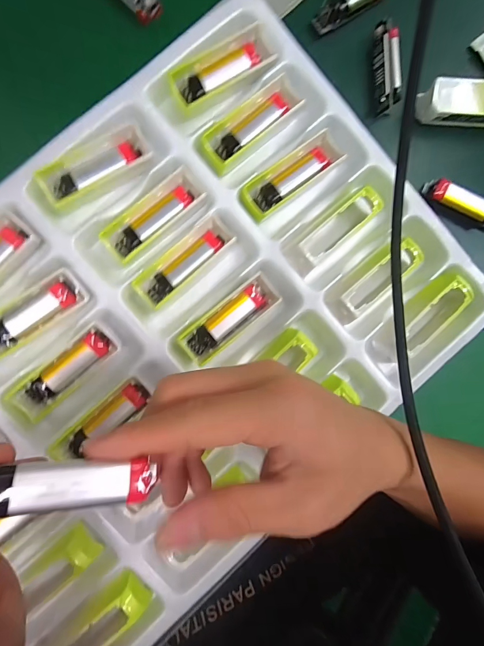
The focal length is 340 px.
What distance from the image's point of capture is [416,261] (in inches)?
10.23

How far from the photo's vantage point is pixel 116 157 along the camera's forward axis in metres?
0.247

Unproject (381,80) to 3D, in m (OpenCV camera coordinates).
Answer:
(0.111, -0.194, 0.269)

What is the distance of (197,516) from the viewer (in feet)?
0.419

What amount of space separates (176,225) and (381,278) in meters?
0.173

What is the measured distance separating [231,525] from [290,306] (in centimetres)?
17.3

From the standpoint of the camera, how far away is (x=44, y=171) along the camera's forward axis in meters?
0.235

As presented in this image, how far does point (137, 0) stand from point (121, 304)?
0.235 meters

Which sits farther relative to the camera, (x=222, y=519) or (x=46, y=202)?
(x=46, y=202)

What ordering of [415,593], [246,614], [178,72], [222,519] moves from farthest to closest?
[246,614]
[178,72]
[415,593]
[222,519]

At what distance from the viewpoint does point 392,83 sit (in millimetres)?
267

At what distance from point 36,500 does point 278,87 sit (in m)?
0.295

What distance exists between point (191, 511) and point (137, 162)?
23.1 centimetres

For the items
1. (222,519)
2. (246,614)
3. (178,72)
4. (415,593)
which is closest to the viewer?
(222,519)

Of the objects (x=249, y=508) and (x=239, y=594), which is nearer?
(x=249, y=508)

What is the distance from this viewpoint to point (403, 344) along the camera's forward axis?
190 millimetres

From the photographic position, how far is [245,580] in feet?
0.966

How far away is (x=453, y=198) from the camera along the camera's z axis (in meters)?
0.274

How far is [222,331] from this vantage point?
0.834 feet

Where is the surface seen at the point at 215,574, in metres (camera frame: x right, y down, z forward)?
(-0.020, 0.186, 0.248)

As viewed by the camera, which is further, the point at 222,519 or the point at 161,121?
the point at 161,121

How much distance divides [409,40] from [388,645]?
0.454m

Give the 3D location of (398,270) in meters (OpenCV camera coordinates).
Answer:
(0.090, -0.030, 0.194)
